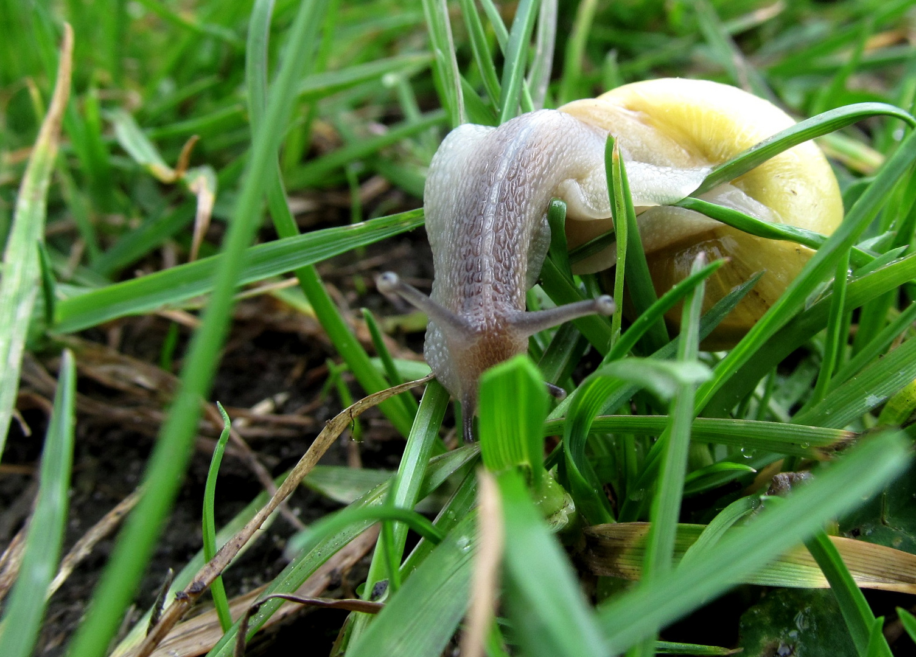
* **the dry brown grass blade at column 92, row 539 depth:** 6.3 centimeters
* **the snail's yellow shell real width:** 1.9 centimeters
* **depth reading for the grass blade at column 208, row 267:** 6.8 centimeters
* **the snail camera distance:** 6.7 centimeters
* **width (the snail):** 2.0 centimeters
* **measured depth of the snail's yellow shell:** 7.1 centimeters
